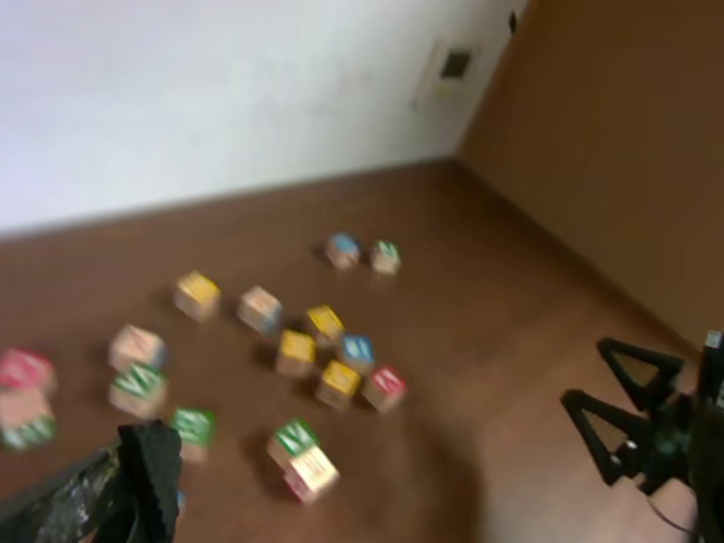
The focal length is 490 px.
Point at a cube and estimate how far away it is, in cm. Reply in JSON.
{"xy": [198, 293], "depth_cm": 52.9}
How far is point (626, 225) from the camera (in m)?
0.947
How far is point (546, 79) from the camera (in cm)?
97.2
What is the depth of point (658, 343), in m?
0.889
